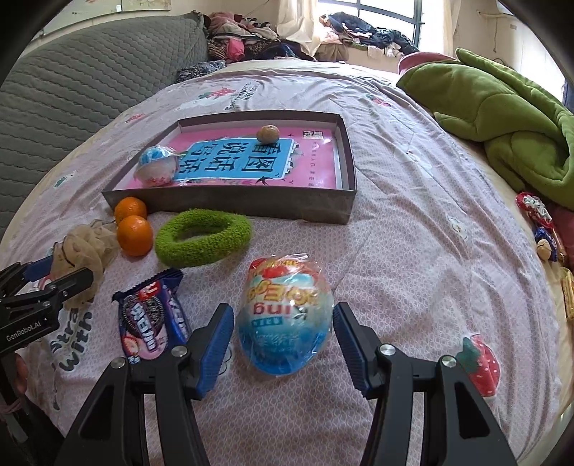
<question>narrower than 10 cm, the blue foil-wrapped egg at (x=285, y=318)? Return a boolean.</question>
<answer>true</answer>
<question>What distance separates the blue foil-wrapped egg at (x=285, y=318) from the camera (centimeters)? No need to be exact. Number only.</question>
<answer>10</answer>
